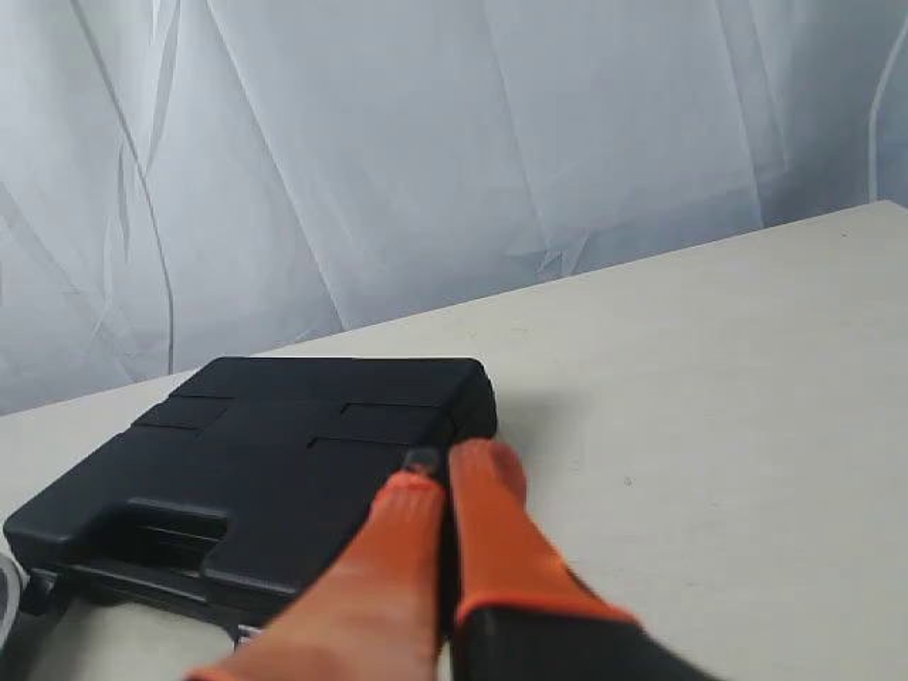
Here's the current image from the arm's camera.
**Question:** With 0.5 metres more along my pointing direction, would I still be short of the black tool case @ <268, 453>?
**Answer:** Nope

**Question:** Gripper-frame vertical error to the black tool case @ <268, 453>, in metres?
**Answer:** down by 0.151

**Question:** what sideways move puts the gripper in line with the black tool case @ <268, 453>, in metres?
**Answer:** left by 0.105

